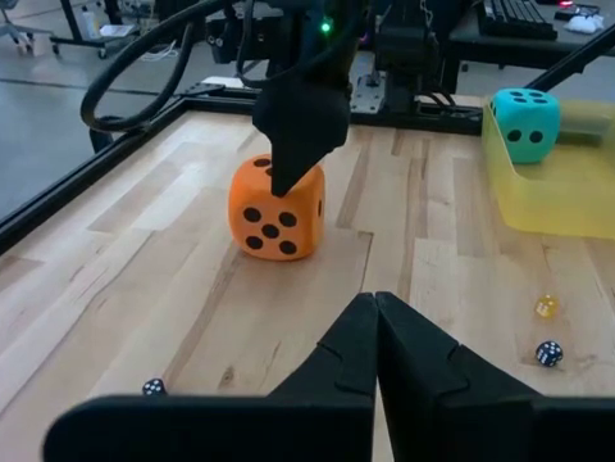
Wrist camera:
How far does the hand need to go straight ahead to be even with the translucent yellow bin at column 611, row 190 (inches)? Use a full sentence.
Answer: The gripper's remaining advance to be level with the translucent yellow bin at column 611, row 190 is 11.8 in.
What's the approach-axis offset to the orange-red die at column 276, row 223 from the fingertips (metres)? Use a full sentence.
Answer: Ignoring sideways offset, the orange-red die at column 276, row 223 is ahead of the fingertips along the tool axis by 0.262 m.
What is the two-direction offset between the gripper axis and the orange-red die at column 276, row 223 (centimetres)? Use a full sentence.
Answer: In the gripper's frame, pointing the fingers straight at the orange-red die at column 276, row 223 calls for a shift of 6.7 cm to the left and 6.4 cm down.
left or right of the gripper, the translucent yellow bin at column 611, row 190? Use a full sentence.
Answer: Aligning the TCP with the translucent yellow bin at column 611, row 190 requires a shift to the right.
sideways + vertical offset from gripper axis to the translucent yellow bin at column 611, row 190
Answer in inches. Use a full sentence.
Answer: To line the gripper up with the translucent yellow bin at column 611, row 190 in its own frame, it should move 10.1 in to the right and 1.6 in down.
